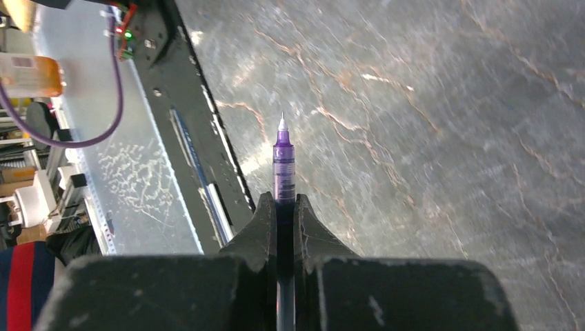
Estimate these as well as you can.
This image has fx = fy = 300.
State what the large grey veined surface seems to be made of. It seems to be made of marble or a marble-look material.
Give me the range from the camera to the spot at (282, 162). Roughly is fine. 5 inches
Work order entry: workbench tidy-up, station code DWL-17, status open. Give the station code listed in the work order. The station code is DWL-17.
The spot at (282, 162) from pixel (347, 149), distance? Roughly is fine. 4 inches
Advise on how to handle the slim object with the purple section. Grip it gently around the body and avoid pressing its pointed tip against anything hard.
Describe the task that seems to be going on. The gripper seems to be holding a pen-like object above a grey veined surface, perhaps to move it or put it down.
